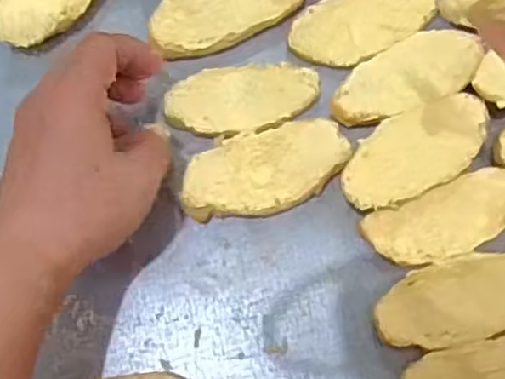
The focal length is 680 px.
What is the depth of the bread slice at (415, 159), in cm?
36.7
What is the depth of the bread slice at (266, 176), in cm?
37.6
